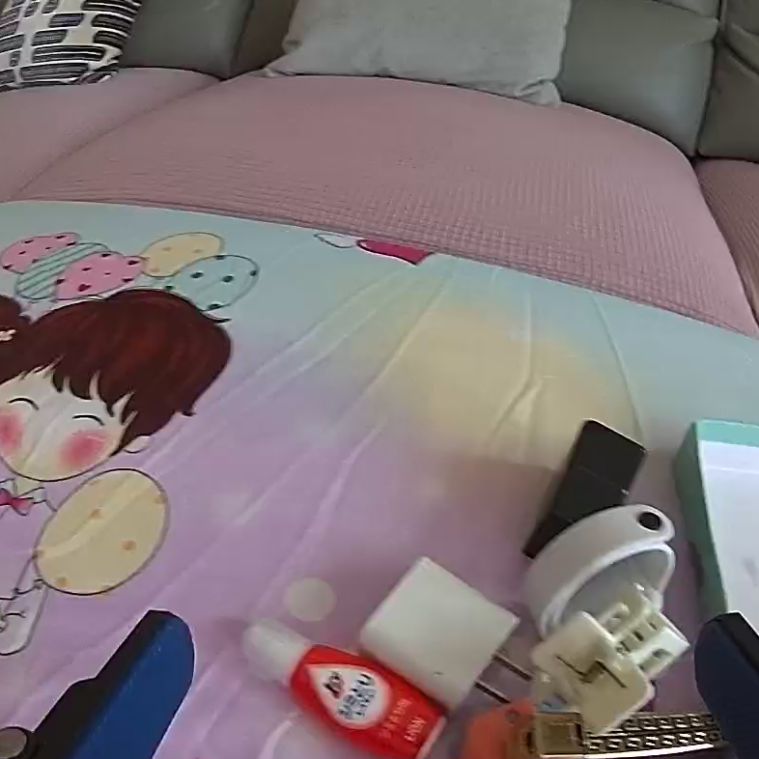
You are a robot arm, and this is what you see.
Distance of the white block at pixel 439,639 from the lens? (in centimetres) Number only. 19.3
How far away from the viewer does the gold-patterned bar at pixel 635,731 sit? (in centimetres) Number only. 16.6
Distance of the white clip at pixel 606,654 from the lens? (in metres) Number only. 0.165
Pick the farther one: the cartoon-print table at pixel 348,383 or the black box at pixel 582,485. cartoon-print table
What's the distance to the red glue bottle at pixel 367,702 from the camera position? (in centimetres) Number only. 18.1
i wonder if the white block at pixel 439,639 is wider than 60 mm No.
